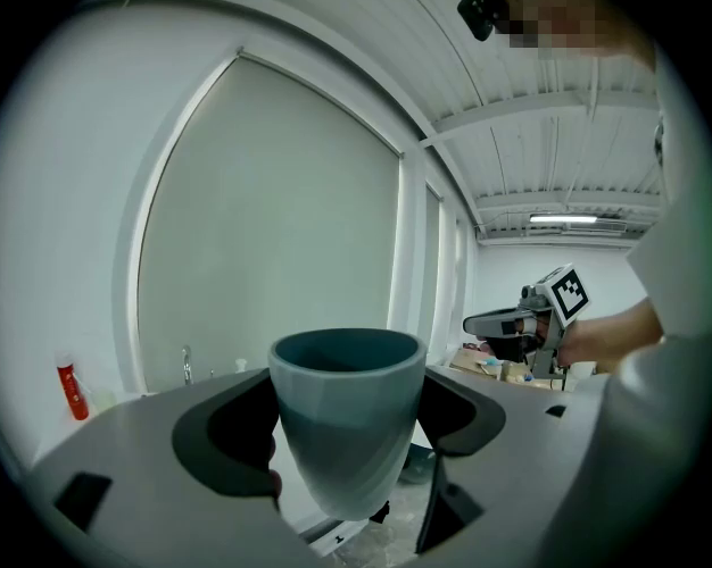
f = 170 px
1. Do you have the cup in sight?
Yes
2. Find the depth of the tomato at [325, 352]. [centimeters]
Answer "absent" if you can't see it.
absent
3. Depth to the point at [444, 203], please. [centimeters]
About 200.8cm
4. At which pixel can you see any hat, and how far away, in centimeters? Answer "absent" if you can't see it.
absent
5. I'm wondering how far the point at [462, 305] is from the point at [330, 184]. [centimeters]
About 251.5cm
